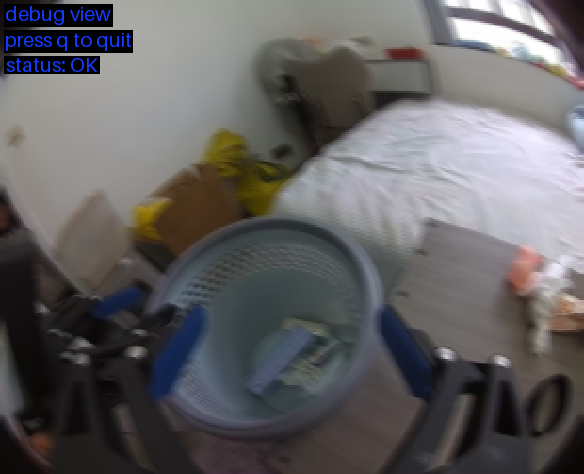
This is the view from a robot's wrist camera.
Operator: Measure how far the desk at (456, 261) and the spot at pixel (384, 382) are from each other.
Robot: Roughly 145 mm in a straight line.
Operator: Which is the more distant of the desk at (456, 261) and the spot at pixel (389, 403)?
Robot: Probably the desk at (456, 261).
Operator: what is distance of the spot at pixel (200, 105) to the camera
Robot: The camera is 1026 mm from the spot at pixel (200, 105).
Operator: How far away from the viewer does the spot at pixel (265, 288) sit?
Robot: That's 369 mm.
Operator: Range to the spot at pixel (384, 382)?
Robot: 143 mm, roughly.
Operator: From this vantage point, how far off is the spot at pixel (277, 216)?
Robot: I'd say 297 mm.
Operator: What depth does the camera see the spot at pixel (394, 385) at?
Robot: Close to 138 mm.
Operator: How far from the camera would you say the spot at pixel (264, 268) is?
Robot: The depth is 350 mm.
